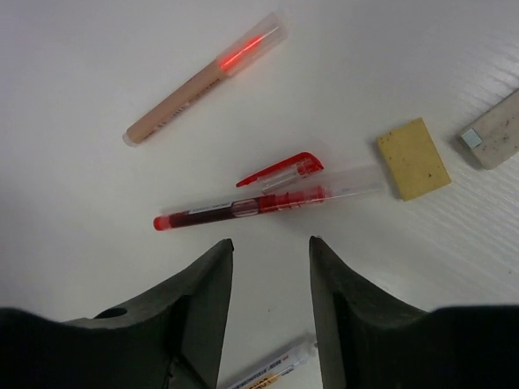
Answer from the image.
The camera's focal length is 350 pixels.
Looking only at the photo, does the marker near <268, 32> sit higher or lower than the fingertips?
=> Higher.
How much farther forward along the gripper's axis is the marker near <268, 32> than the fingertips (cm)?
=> 9.9 cm.
